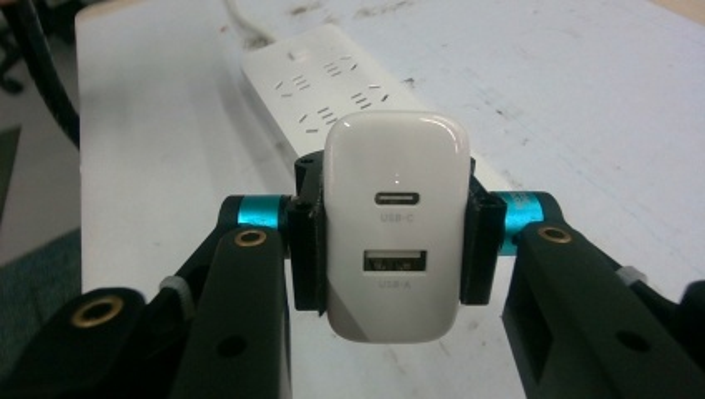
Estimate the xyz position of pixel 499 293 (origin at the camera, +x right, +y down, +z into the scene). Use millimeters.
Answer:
(77, 49, 187)

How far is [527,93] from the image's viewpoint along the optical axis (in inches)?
10.70

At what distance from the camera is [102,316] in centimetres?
5.5

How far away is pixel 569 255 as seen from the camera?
0.222 feet

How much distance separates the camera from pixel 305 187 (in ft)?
0.30

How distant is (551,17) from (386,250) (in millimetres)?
347

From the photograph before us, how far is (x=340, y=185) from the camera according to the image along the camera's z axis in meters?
0.09

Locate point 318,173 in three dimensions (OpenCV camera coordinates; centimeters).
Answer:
(-0.9, -0.7, 10.0)

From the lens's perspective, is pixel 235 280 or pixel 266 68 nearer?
pixel 235 280

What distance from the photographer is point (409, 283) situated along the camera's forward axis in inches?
3.56

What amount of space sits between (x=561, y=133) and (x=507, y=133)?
0.04 meters

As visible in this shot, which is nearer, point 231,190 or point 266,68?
point 231,190

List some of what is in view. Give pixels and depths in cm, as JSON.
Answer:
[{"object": "white charger", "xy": [396, 225], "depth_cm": 8.8}]

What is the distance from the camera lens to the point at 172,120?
0.29 metres

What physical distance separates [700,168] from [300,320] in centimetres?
25.4

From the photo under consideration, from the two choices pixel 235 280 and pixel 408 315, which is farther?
pixel 408 315

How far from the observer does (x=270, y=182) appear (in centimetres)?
24.5

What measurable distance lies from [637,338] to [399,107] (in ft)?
0.65
